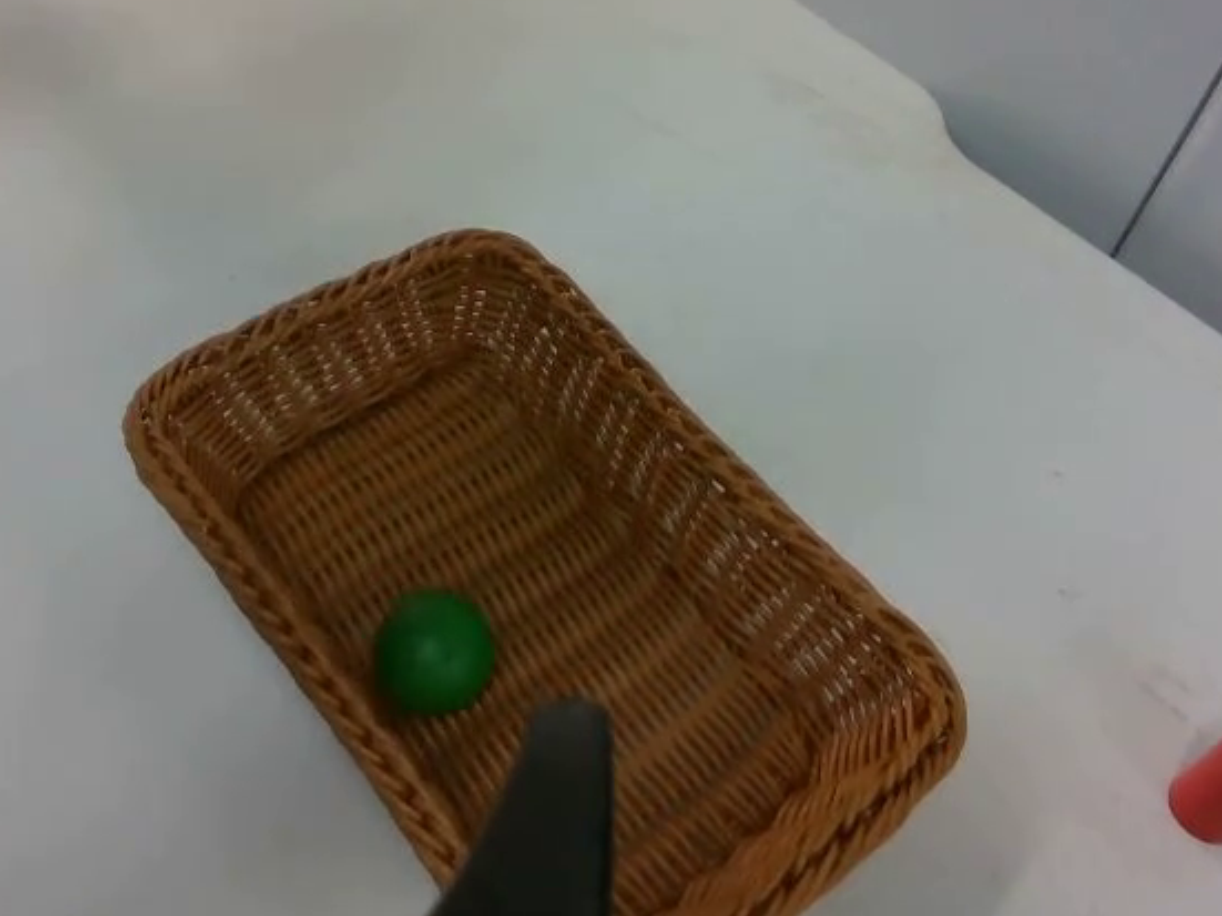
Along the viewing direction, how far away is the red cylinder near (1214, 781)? 496 millimeters
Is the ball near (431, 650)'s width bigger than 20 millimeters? Yes
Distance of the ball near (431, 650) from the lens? 483 millimeters
